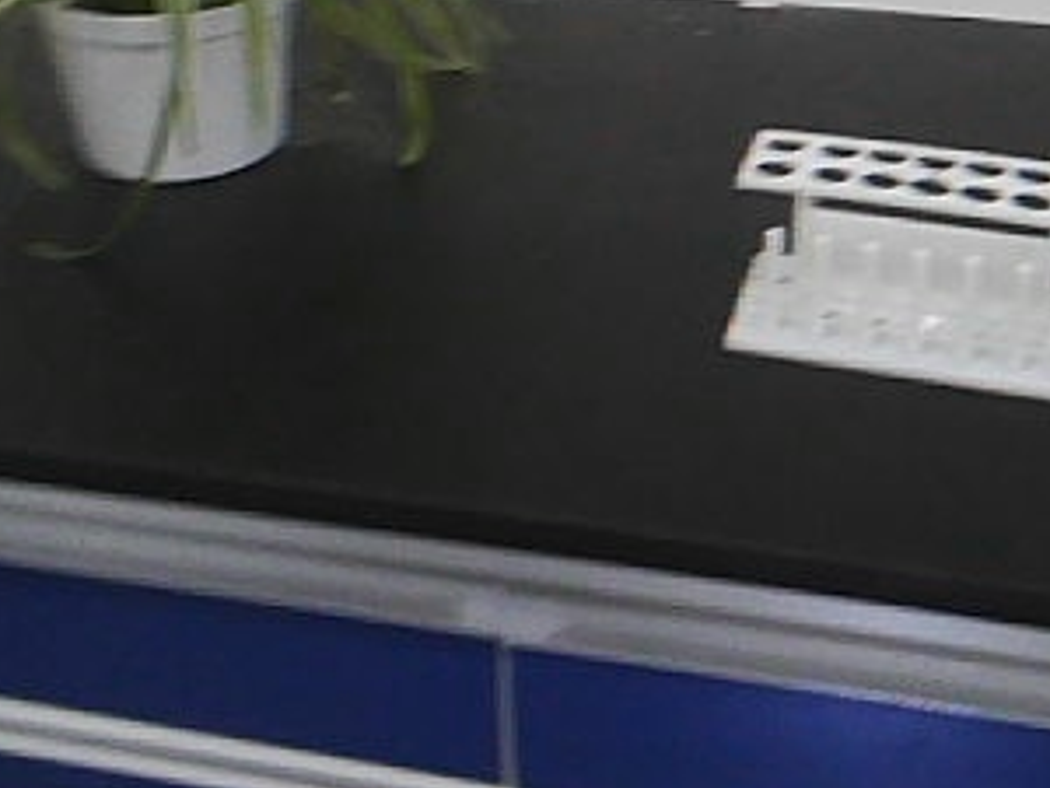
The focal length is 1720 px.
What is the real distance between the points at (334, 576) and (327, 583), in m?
0.008
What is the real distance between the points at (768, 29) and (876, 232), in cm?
50.1
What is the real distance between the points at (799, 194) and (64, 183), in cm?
51.5
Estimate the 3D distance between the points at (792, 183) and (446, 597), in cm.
29.5
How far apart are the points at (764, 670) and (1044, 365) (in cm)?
22.7
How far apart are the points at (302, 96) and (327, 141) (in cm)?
9.4
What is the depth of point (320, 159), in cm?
121.4
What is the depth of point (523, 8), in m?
1.501
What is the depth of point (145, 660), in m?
0.968
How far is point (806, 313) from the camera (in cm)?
98.2
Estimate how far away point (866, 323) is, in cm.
96.9
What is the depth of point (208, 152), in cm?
115.5
